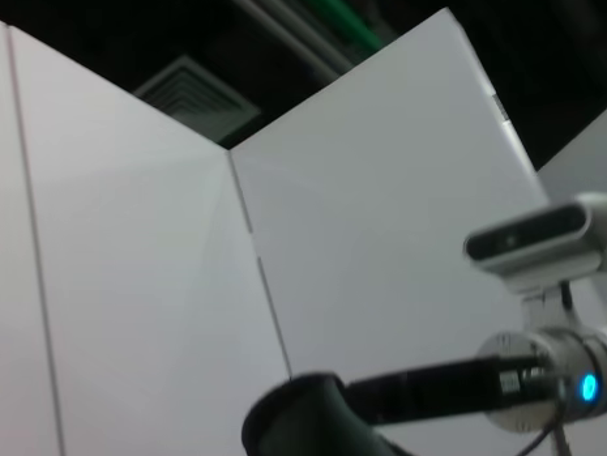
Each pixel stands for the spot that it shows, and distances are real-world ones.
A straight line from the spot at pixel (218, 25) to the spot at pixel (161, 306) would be 2.09 m long.
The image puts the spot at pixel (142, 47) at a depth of 2.84 m.
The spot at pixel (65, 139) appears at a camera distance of 0.90 m.
